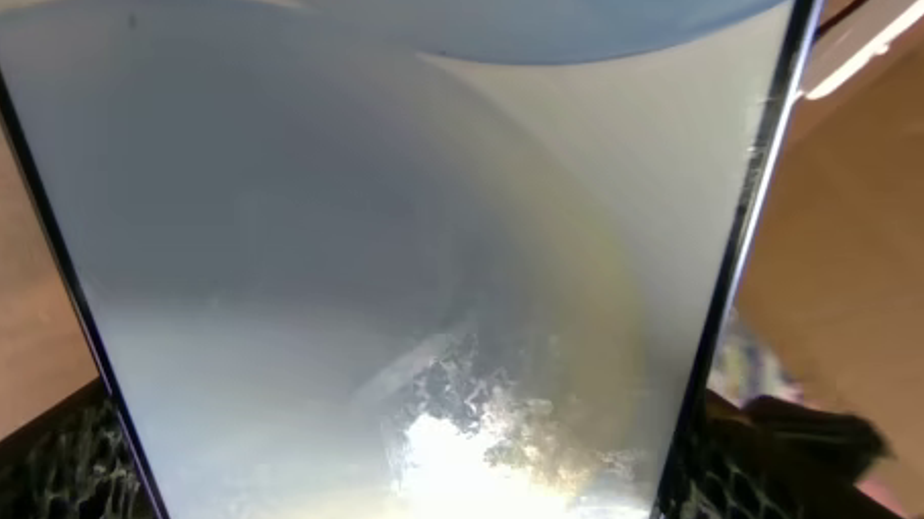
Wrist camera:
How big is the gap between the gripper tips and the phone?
5.9 centimetres

